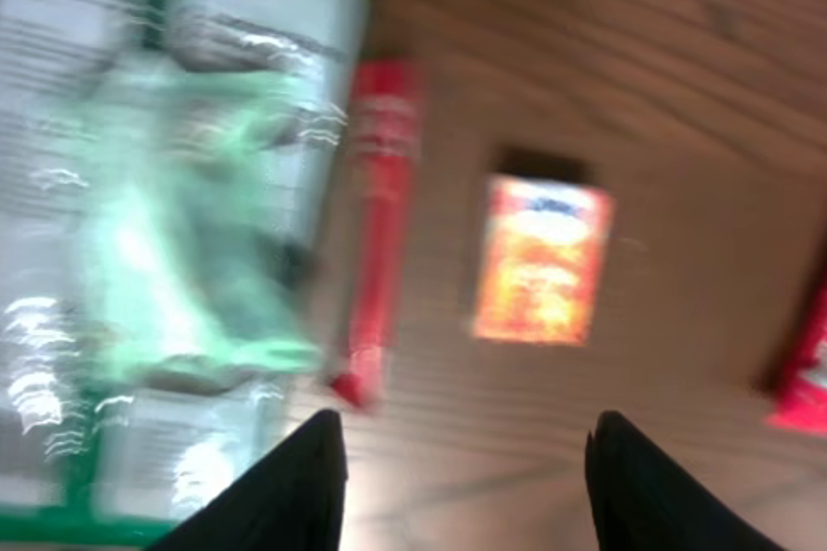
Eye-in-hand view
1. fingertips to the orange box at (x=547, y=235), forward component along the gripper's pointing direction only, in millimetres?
The orange box at (x=547, y=235) lies ahead of the gripper tips, along the gripper axis, by 156 mm.
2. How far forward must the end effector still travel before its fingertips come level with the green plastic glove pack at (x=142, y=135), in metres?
In the gripper's forward direction, the gap from the tips to the green plastic glove pack at (x=142, y=135) measures 0.109 m.
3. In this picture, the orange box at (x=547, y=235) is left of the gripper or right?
To grasp the orange box at (x=547, y=235), the jaws have to slide right.
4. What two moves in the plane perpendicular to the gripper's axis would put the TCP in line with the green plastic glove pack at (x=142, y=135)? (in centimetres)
The alignment correction needed for the green plastic glove pack at (x=142, y=135) in the gripper's frame is 10.5 cm left and 2.5 cm up.
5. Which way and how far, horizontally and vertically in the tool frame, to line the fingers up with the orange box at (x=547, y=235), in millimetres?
In the tool frame, pointing the fingers straight at the orange box at (x=547, y=235) calls for a shift of 39 mm right and 34 mm down.
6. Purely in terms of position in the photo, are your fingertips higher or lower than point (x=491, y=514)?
The fingertips are higher in the photo.
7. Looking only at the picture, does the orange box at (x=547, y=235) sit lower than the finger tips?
No.
